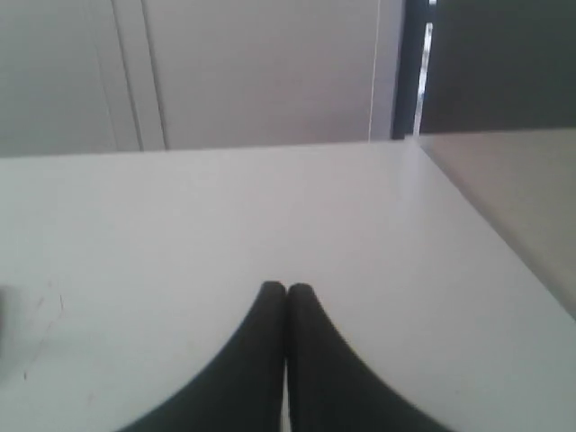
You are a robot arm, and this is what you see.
Depth of the spot at (536,118) from the viewer? Use a full sentence. From where the picture was taken, the spot at (536,118) is about 832 mm away.
Of the spot at (393,190) and the spot at (511,407), which sits deeper in the scene? Use a full sentence. In terms of distance to the camera, between the spot at (393,190) and the spot at (511,407) the larger belongs to the spot at (393,190).
i need the depth for the spot at (57,190)
Use a full sentence. Relative to the camera, the spot at (57,190) sits at a depth of 610 mm.
How far off is the spot at (540,170) from whoever took this picture? Use a full sentence. Along the camera's viewing axis, the spot at (540,170) is 653 mm out.
For the log: distance between the spot at (536,118) and the spot at (393,190)? Use a full sentence. The distance from the spot at (536,118) to the spot at (393,190) is 423 mm.
How much distance lies between the spot at (57,190) and the spot at (540,170), point to point? Use a full sentence. The 3D distance between the spot at (57,190) and the spot at (540,170) comes to 684 mm.
How far back from the lens is the spot at (112,42)? Use a full sentence. Seen from the camera, the spot at (112,42) lies at a depth of 904 mm.
